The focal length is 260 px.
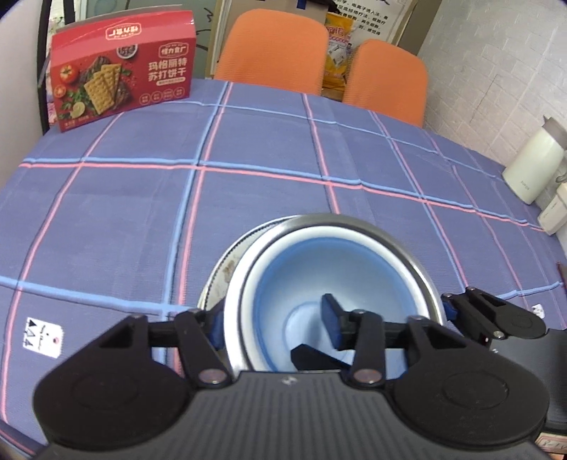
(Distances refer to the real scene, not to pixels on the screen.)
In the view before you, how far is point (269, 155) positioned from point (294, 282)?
20.5cm

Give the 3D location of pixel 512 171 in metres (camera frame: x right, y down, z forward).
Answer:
(0.601, -0.175, 0.521)

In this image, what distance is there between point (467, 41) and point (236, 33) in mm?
969

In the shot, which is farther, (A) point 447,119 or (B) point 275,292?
(A) point 447,119

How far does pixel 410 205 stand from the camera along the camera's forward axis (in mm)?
323

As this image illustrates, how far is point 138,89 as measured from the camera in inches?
11.62

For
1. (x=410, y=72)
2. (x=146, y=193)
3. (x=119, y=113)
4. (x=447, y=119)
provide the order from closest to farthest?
1. (x=146, y=193)
2. (x=119, y=113)
3. (x=410, y=72)
4. (x=447, y=119)

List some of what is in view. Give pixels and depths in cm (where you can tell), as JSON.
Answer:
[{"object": "white bowl", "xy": [248, 283], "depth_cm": 12.2}, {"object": "white brick wall", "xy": [496, 71]}, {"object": "blue bowl", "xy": [333, 280], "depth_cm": 16.1}, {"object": "cream jug", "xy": [533, 165]}, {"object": "steel plate", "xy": [222, 272]}, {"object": "red cracker box", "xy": [122, 65], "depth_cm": 25.1}]

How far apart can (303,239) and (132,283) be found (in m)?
0.134

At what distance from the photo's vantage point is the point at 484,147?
0.746 metres

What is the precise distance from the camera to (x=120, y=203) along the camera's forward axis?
211 mm

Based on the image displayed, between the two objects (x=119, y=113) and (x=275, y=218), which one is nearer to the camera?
(x=275, y=218)

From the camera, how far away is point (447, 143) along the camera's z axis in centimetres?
54.7

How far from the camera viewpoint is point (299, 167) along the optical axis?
309mm

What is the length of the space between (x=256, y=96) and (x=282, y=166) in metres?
0.205

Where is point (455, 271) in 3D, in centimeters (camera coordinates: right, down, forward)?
(19.3, 4.3, 26.9)

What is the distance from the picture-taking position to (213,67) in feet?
3.609

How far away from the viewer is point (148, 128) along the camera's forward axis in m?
0.292
